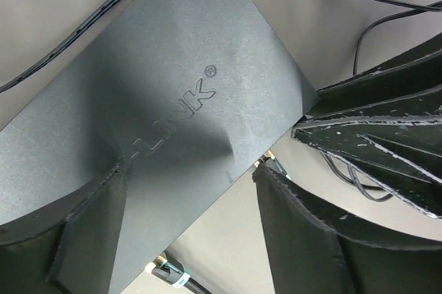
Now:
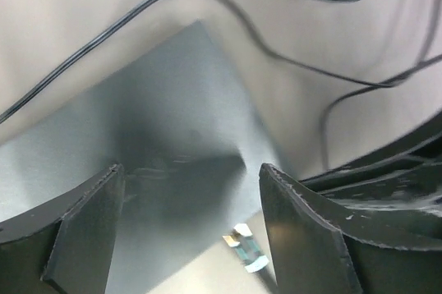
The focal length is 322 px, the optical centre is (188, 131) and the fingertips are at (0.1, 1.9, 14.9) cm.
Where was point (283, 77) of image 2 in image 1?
[325, 1]
